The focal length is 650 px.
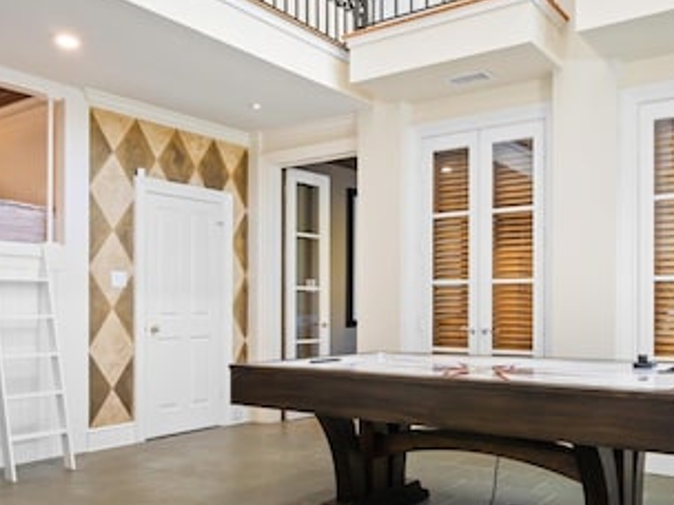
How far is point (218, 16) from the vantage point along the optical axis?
4406mm

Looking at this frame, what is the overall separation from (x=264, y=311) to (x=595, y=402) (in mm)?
4669

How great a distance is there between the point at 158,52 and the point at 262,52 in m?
0.67

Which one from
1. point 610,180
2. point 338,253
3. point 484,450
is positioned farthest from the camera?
point 338,253

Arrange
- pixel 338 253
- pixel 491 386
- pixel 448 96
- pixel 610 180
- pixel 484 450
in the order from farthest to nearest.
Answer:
pixel 338 253
pixel 448 96
pixel 610 180
pixel 484 450
pixel 491 386

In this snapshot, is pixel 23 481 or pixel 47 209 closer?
pixel 23 481

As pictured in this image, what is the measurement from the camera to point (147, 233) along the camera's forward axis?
233 inches

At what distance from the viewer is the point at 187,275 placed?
6172mm

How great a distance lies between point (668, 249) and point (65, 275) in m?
4.49

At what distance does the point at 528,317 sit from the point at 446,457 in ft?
4.02

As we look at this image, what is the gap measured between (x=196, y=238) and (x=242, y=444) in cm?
194

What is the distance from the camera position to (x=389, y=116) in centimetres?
551

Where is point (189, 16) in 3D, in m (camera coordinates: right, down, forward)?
(-0.85, -1.42, 4.23)

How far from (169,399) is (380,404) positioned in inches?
148

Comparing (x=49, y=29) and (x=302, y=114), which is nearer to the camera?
(x=49, y=29)

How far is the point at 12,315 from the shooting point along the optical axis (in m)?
5.17

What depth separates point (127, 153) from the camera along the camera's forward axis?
588cm

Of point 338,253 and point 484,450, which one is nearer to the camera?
point 484,450

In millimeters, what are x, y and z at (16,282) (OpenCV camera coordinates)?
(-2301, 237, 5223)

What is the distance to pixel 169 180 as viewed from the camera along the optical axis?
6119 mm

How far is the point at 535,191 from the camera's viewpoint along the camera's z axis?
4.74 metres

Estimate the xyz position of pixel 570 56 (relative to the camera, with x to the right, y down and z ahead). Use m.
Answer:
(1.64, -1.36, 4.41)

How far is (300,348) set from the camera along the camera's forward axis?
6.76 m
